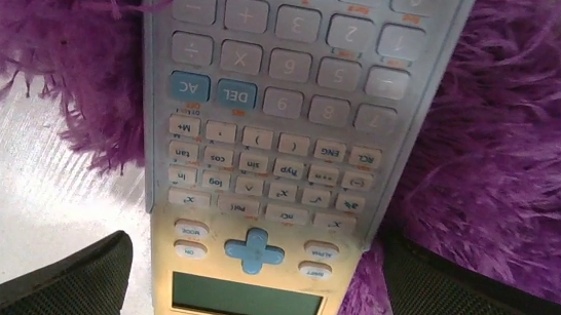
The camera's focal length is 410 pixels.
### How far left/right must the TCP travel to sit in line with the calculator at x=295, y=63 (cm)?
right 1.1 cm

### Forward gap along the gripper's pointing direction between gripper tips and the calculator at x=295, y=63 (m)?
0.009 m

